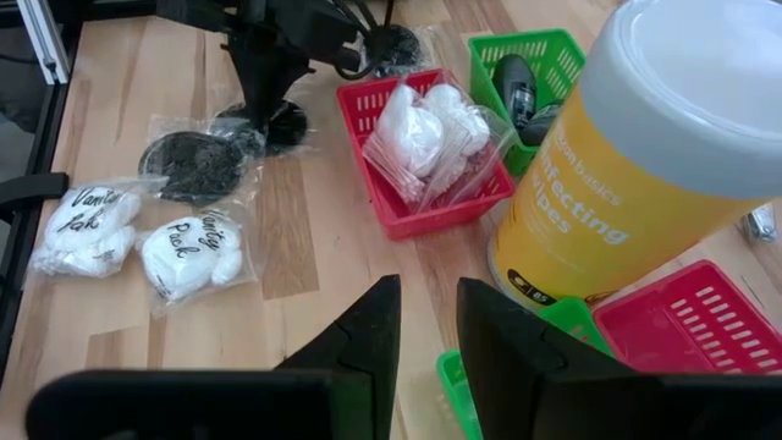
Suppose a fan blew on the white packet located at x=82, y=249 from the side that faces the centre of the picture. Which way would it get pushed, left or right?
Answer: Left.
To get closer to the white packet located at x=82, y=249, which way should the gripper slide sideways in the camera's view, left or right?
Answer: Left.
